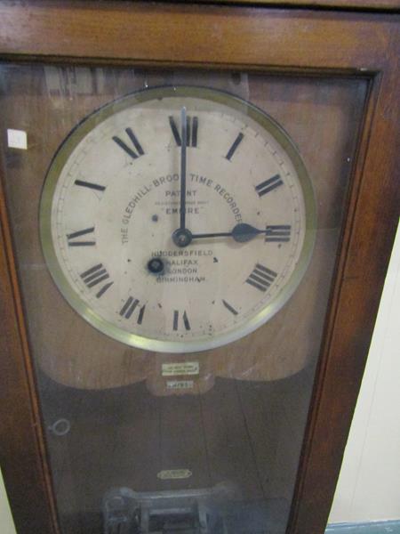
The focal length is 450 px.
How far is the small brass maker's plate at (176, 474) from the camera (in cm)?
86.0
